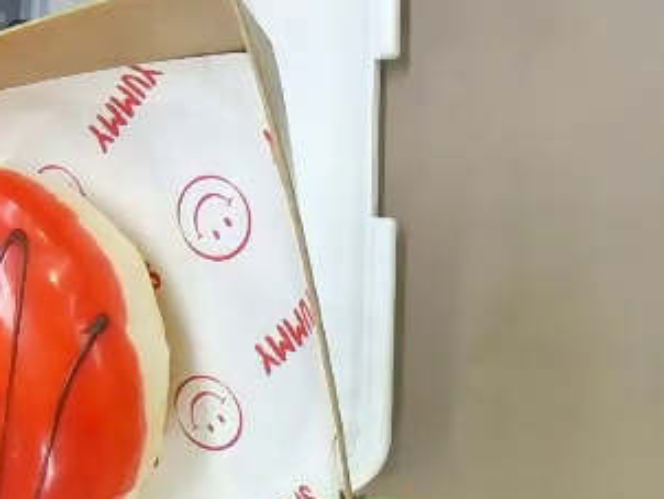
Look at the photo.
Camera distance of pixel (555, 256)?
A) 47cm
B) 24cm
=> A
Camera distance of pixel (311, 117)?
A) 31cm
B) 18cm
C) 52cm
D) 88cm
=> C
Camera distance of pixel (539, 258)?
A) 13cm
B) 47cm
C) 90cm
D) 25cm
=> B
Camera distance of pixel (377, 275)?
A) 48cm
B) 373cm
C) 96cm
D) 189cm
=> A
Camera distance of pixel (390, 40)?
A) 48cm
B) 29cm
=> A
Camera distance of pixel (612, 201)?
A) 68cm
B) 45cm
=> B
Find out if pixel (480, 295) is farther than 33cm from the camera
A) No
B) Yes
=> B
Straight-line distance, pixel (390, 40) to pixel (480, 295)?
A) 23cm
B) 17cm
=> B
